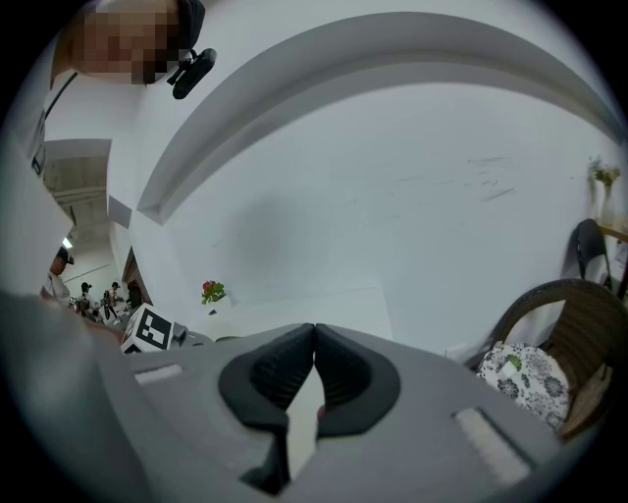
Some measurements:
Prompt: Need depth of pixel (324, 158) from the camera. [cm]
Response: 38.5

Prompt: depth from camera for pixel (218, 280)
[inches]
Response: 25.8

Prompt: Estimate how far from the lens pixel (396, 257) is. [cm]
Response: 39.6

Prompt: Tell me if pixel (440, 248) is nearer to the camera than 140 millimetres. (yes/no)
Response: No.

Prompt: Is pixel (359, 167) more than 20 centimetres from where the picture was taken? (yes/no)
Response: Yes.

